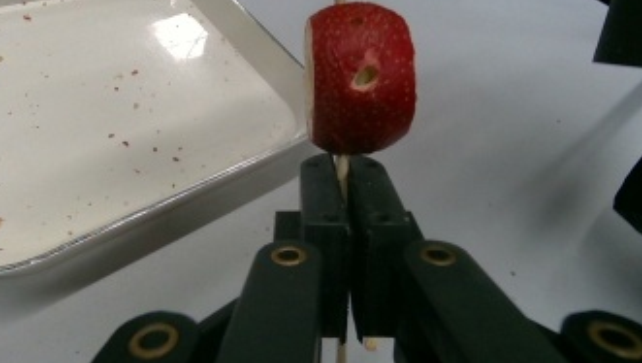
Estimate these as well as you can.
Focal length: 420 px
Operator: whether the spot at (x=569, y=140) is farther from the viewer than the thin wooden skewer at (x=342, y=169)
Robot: yes
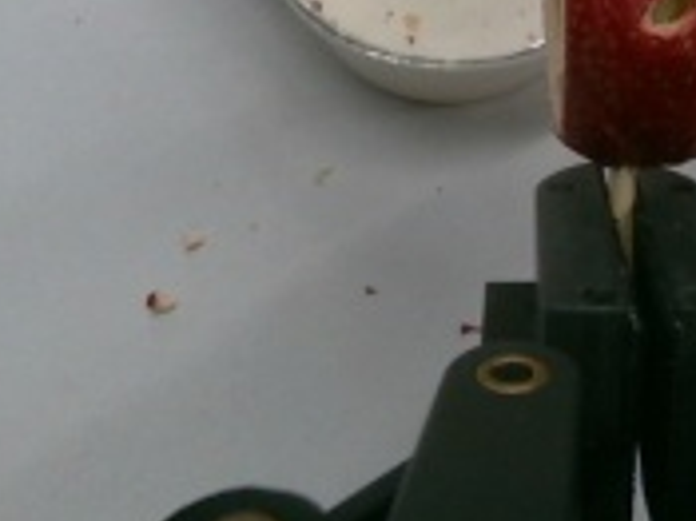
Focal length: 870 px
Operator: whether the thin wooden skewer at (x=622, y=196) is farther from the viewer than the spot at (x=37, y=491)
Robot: no
